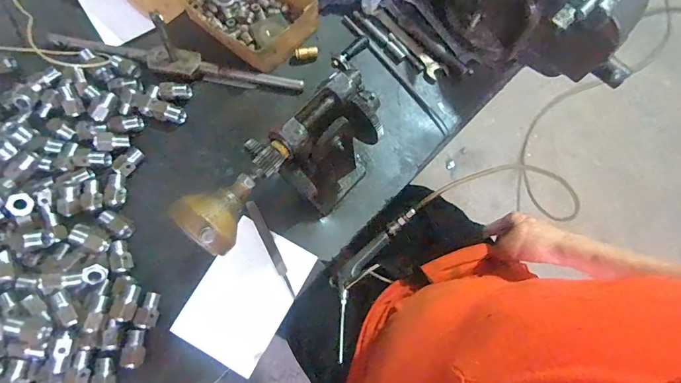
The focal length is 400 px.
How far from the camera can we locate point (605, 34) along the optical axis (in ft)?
1.55

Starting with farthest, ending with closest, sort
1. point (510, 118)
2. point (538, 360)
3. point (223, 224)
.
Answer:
point (510, 118) > point (223, 224) > point (538, 360)

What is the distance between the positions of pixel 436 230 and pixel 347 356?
227 mm

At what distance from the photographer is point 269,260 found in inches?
19.52

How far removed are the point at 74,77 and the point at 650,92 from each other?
1.79 m

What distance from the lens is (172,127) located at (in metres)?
0.54

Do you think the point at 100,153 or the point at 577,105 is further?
the point at 577,105

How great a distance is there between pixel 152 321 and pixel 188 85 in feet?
1.04

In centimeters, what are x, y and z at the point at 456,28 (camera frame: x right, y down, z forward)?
(17.7, -25.0, 60.5)

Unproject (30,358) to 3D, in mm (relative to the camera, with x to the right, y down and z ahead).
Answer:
(-330, 178, 423)

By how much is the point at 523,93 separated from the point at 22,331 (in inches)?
52.46

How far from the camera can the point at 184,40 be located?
59.5 centimetres

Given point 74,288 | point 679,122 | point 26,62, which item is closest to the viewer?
point 74,288

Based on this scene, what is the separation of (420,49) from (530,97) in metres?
0.82

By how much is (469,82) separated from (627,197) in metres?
0.98

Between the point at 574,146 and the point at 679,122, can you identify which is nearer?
the point at 574,146

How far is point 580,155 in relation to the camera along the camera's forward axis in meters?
1.27

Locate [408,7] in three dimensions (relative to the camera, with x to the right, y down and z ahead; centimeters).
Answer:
(10.6, -28.8, 62.1)

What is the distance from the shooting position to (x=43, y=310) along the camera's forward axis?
1.445 ft

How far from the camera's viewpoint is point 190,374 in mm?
460

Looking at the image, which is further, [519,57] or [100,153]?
[519,57]

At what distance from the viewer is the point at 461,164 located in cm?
122.6

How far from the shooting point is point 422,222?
24.52 inches
